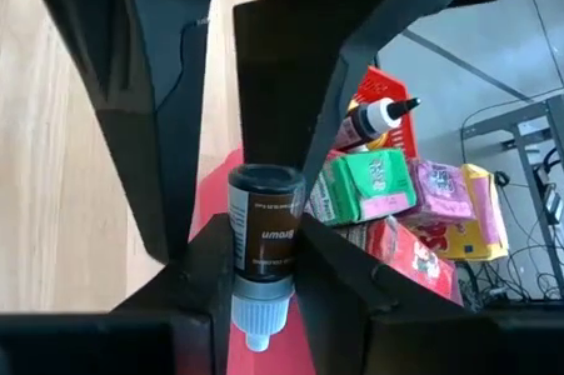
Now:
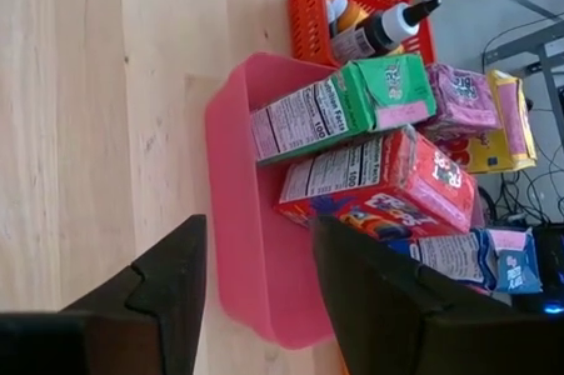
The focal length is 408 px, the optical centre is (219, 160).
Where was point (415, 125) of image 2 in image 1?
[397, 215]
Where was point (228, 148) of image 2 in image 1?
hidden
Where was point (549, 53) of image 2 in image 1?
[523, 132]
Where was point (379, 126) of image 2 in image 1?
[364, 217]
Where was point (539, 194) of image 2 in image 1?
[519, 268]
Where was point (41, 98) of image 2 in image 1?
[48, 168]
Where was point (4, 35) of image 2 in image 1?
[20, 109]
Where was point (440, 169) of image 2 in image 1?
[420, 259]
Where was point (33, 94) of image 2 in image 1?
[41, 165]
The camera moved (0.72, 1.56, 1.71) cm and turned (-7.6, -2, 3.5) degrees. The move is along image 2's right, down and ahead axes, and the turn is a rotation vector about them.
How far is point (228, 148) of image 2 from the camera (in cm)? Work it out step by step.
In image 1: hidden, so can't triangulate
Depth ~ 27.4 cm
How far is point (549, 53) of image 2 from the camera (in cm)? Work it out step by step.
In image 1: (523, 132)
Lens distortion: small
Without the rotation = (523, 132) rotated by (7.6, 2, -3.5) degrees = (549, 55)
Disparity in y = 55 - 53 = 2 px, too small to triangulate
Depth ~ 224.5 cm
